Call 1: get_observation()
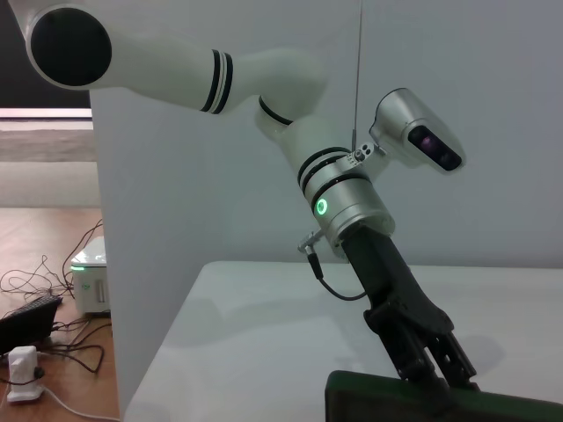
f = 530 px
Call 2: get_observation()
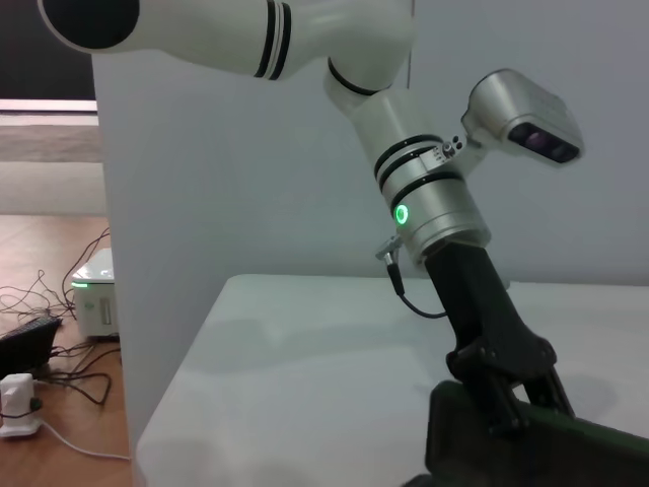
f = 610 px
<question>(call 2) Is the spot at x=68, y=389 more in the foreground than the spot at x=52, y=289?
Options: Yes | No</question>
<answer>Yes</answer>
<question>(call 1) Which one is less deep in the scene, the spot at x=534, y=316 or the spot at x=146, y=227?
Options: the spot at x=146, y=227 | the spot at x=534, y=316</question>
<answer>the spot at x=534, y=316</answer>
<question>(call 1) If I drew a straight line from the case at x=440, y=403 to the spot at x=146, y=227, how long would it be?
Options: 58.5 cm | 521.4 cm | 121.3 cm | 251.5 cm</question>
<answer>58.5 cm</answer>
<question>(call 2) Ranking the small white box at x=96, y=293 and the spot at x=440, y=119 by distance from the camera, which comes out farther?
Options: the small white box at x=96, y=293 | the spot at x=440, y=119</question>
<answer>the small white box at x=96, y=293</answer>
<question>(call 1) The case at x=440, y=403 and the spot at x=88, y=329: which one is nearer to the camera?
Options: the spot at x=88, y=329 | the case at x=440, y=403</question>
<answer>the case at x=440, y=403</answer>
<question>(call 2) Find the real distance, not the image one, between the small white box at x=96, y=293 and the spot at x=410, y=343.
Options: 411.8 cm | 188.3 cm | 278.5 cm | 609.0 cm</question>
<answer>188.3 cm</answer>
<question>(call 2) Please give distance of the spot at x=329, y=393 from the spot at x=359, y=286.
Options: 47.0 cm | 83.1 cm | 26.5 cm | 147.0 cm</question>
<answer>26.5 cm</answer>
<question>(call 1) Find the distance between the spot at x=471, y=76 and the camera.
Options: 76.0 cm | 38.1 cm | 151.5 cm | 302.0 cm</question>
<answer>76.0 cm</answer>
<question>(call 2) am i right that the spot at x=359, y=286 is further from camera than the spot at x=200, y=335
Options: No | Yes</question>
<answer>Yes</answer>
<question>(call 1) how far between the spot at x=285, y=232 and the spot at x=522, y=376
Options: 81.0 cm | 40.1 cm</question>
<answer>40.1 cm</answer>
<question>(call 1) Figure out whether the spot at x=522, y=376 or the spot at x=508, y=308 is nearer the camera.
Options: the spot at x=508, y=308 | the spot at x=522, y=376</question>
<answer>the spot at x=522, y=376</answer>
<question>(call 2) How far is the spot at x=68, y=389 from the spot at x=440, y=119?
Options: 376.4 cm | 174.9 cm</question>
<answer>174.9 cm</answer>
